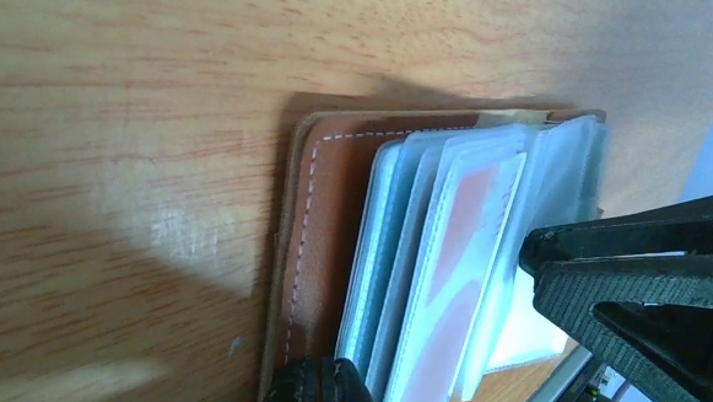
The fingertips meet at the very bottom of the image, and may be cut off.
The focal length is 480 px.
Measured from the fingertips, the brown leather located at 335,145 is 0.05 metres away.
